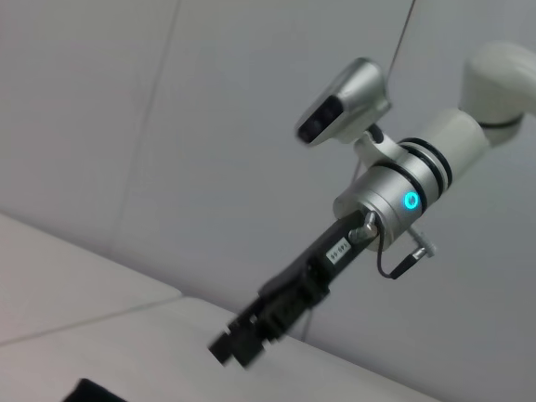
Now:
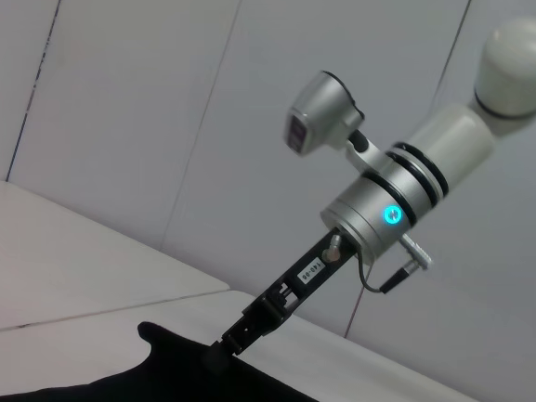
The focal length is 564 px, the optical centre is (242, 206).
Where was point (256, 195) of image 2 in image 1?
[207, 196]
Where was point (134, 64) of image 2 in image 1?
[72, 60]
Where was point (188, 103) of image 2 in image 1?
[132, 101]
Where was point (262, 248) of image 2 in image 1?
[215, 251]
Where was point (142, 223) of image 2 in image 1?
[87, 228]
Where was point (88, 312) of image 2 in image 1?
[26, 335]
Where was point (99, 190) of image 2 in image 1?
[39, 195]
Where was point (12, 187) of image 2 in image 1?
out of view
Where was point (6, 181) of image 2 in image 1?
out of view
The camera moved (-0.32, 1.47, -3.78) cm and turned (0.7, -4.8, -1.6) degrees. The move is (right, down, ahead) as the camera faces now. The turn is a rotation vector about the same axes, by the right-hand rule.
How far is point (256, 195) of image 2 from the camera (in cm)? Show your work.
In image 1: (207, 196)
Lens distortion: small
Without the rotation = (207, 196) rotated by (-0.7, 4.8, 1.6) degrees = (254, 203)
Parallax in y = 203 - 195 = 8 px, too small to triangulate
Depth by eye ~ 97.2 cm
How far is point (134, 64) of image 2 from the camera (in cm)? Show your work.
In image 1: (72, 60)
Lens distortion: small
Without the rotation = (72, 60) rotated by (-0.7, 4.8, 1.6) degrees = (127, 66)
Parallax in x = 127 - 134 = -7 px, too small to triangulate
Depth by eye ~ 107.0 cm
